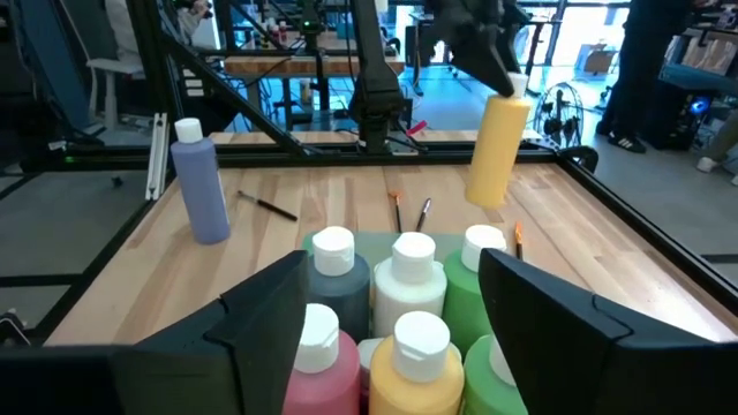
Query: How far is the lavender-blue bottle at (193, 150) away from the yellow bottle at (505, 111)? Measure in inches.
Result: around 14.4 in
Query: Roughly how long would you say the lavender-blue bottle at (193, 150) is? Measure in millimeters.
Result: around 165 mm
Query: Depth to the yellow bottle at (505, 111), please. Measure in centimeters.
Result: around 43.0 cm
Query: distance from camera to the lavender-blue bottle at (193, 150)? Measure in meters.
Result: around 0.436 m
